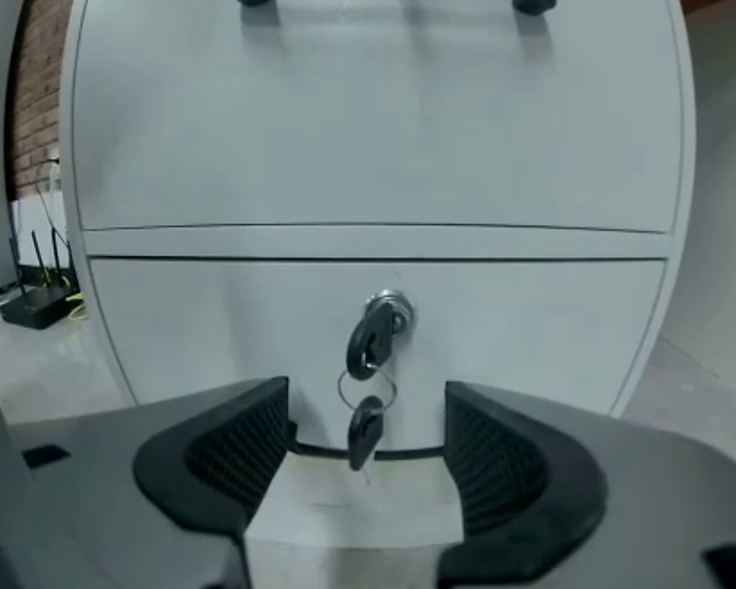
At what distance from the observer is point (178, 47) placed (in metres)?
0.06

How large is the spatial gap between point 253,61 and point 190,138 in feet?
0.12

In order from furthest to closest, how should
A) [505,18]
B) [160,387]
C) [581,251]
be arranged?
1. [160,387]
2. [581,251]
3. [505,18]

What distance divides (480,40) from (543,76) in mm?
26

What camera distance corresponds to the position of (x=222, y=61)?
0.216 feet

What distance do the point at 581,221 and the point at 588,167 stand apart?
21 millimetres

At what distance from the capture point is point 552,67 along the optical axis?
64 millimetres

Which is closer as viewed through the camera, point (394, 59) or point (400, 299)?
point (394, 59)

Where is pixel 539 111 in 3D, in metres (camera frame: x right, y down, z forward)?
(0.062, -0.063, 0.072)

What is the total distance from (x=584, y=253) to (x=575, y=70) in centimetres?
7.3

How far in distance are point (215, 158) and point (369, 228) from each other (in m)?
0.06

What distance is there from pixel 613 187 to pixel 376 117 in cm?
10.0

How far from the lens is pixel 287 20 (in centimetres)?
6.1

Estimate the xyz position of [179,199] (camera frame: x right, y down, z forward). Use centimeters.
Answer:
(-7.3, -3.5, 8.7)

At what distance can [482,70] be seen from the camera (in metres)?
0.07

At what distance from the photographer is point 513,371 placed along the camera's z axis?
11.7 centimetres

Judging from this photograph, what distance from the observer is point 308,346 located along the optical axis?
4.53 inches

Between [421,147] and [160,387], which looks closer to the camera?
[421,147]

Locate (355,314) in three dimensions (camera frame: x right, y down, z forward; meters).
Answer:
(-0.005, 0.008, 0.109)

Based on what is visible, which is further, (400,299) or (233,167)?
(400,299)

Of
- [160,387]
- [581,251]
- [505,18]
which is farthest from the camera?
[160,387]

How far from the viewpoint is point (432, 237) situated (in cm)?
9.3

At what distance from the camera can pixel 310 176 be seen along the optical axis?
8.3 centimetres
